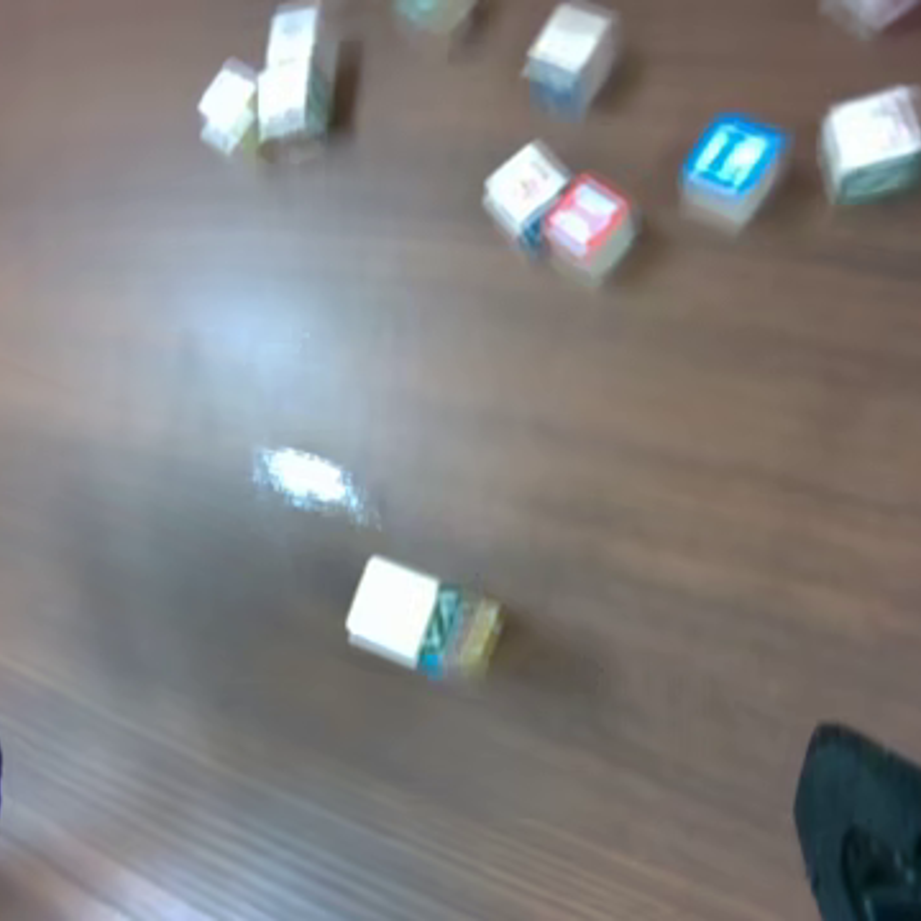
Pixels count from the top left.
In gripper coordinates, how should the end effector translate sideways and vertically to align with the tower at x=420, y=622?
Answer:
It's 0.7 cm to the right and 11.0 cm down in the gripper's frame.
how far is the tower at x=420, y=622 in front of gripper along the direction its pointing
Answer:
Roughly 18.0 cm ahead of the tips.
